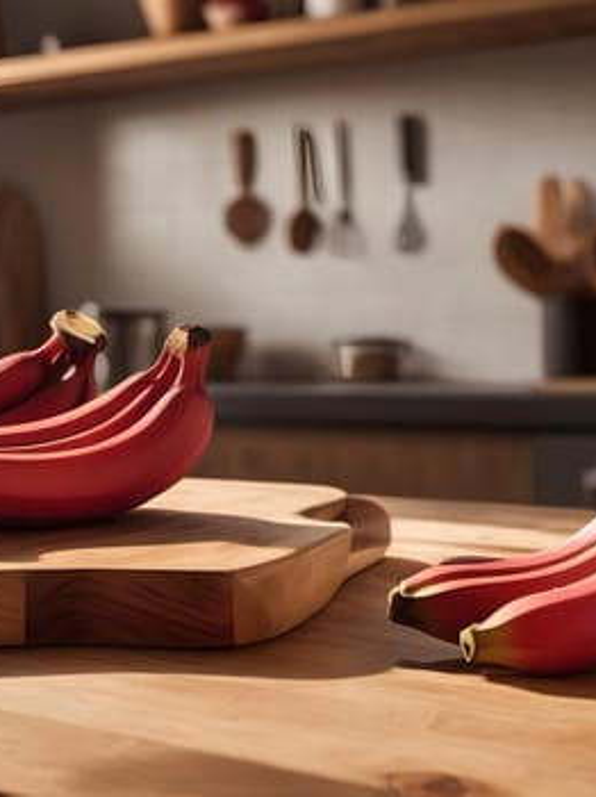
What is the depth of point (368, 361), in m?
3.105
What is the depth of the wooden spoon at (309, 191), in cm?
340.0
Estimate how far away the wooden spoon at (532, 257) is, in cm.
303.1
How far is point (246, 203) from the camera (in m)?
3.484
